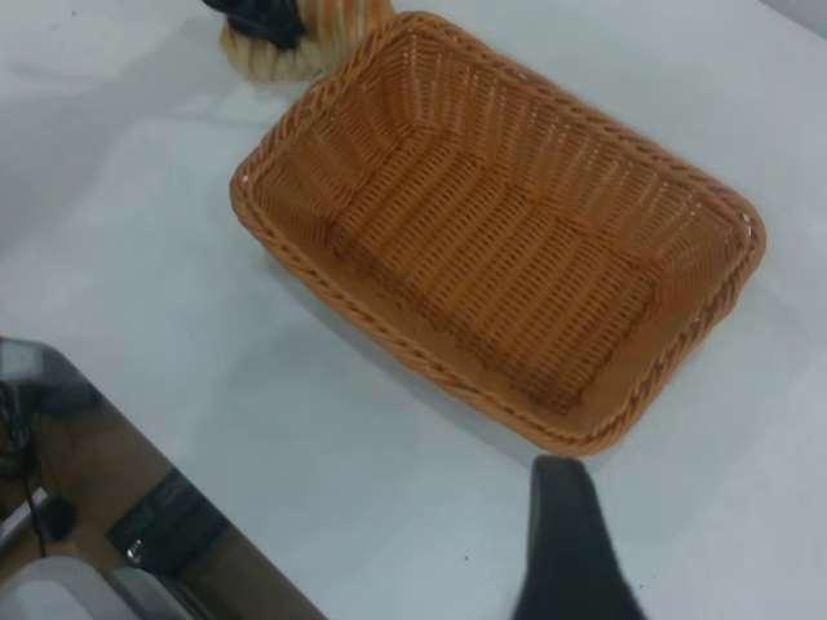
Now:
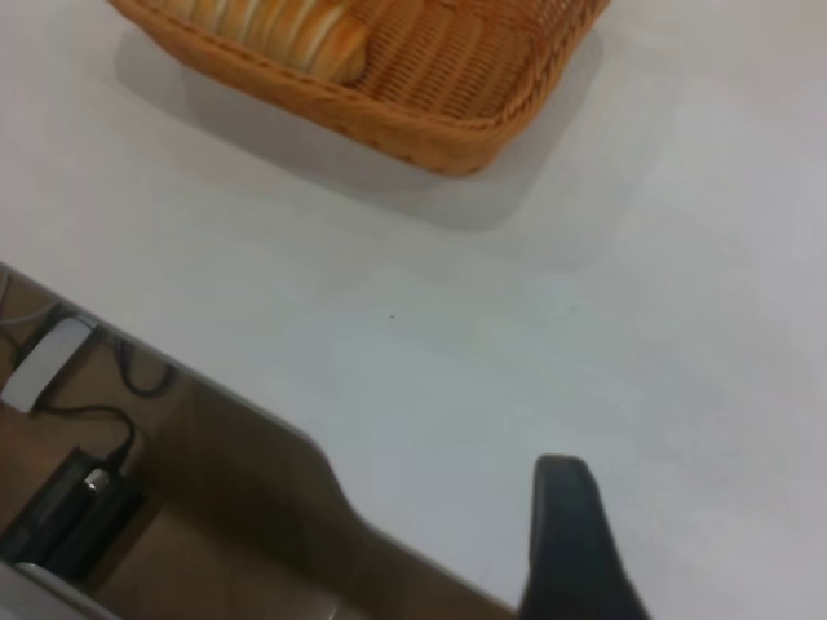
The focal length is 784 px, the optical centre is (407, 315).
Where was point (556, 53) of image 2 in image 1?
[660, 366]
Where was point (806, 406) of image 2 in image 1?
out of view
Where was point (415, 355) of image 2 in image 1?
[481, 601]
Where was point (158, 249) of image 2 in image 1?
[273, 444]
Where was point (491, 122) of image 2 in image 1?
[581, 436]
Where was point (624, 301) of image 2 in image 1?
[694, 586]
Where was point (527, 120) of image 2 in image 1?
[617, 437]
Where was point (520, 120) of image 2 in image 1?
[609, 439]
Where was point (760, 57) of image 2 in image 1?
out of view
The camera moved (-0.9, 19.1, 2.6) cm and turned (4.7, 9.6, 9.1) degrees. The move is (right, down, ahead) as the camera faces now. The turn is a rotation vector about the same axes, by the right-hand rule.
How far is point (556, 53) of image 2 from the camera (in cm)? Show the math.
Same point in image 1: (660, 366)
Lens distortion: small
Without the rotation = (660, 366) rotated by (-4.7, -9.6, -9.1) degrees = (532, 398)
Parallax in y = 398 − 53 = 345 px
Pixels from centre = 398 − 315 = 83 px
Depth = (focal length × move down − pixels from centre × move ahead) ÷ parallax = (784 × 19.1 − 83 × 2.6) ÷ 345 = (14974.4 − 215.8) ÷ 345 = 14758.6 ÷ 345 = 42.8 cm
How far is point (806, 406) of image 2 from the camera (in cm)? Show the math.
Same point in image 1: out of view, so can't triangulate
Depth ≈ 44.3 cm
